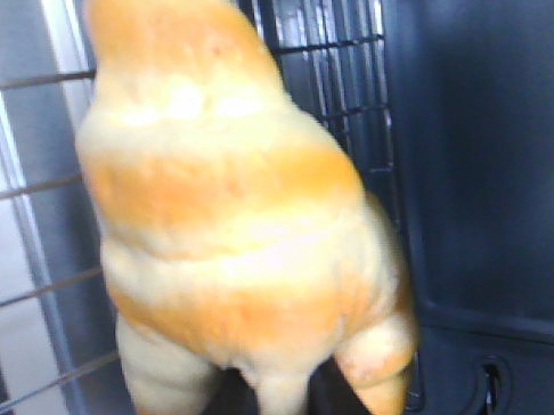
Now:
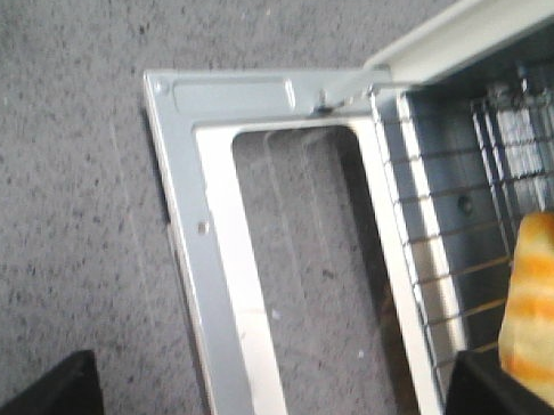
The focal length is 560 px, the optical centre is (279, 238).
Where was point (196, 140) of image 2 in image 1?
out of view
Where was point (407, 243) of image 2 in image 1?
out of view
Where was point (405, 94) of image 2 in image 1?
out of view
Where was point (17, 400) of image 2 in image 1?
on the gripper
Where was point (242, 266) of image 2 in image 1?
out of view
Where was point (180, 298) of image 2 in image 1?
out of view
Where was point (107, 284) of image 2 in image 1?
out of view
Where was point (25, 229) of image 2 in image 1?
out of view
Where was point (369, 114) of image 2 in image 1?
out of view
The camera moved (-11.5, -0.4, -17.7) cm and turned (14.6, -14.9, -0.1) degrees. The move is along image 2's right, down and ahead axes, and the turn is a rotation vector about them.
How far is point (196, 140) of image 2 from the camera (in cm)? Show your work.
In image 1: out of view, so can't triangulate
Estimated depth ≈ 28.7 cm
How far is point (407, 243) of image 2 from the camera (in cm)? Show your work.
In image 1: out of view, so can't triangulate
Estimated depth ≈ 35.0 cm
